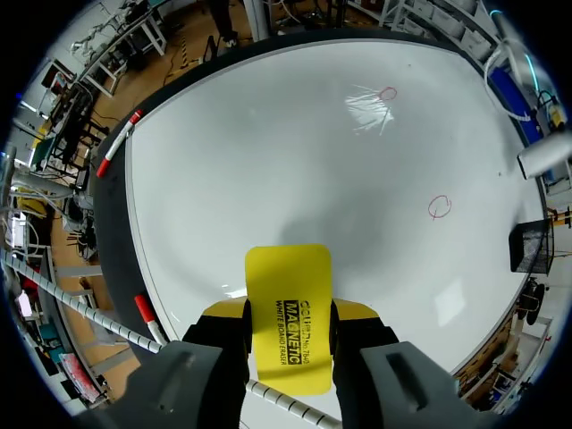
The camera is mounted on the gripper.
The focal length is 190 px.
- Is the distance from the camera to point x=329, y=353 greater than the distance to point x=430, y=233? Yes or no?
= no
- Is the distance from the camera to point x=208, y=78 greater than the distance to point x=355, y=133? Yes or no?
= yes
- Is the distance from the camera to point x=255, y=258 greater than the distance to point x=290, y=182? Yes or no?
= no
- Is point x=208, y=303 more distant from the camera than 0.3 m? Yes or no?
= no
